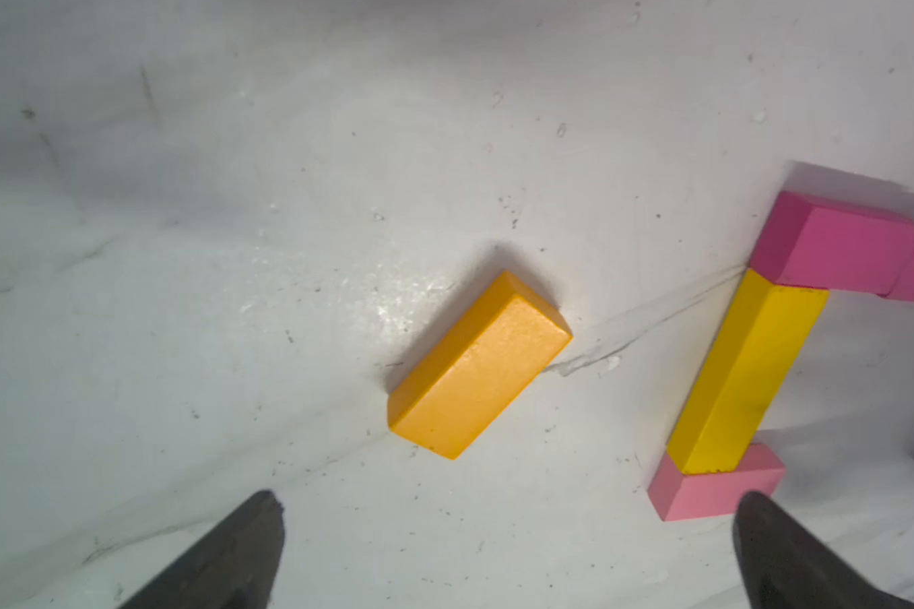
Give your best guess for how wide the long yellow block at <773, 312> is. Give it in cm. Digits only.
3.3

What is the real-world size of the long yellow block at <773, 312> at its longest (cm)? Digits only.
8.7

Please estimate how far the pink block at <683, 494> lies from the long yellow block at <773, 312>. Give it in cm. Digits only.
8.9

